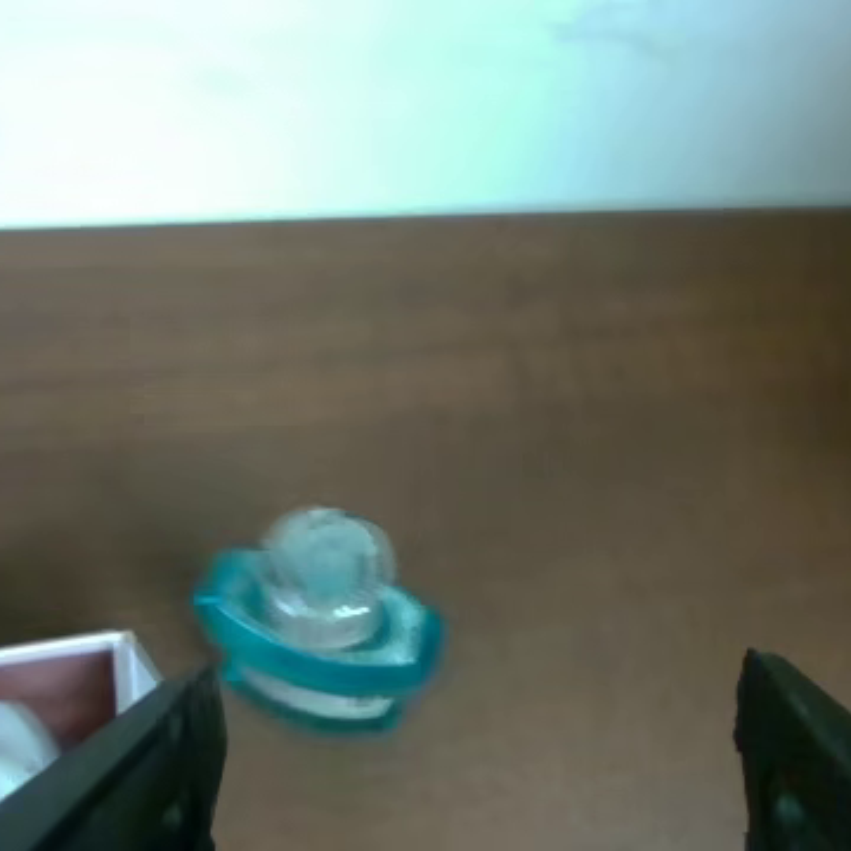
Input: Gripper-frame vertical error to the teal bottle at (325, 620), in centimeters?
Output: down by 5.5 centimeters
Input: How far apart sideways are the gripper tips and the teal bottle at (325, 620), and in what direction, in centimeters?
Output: left by 3.3 centimeters
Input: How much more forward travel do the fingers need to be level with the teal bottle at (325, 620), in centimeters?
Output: 8.4 centimeters
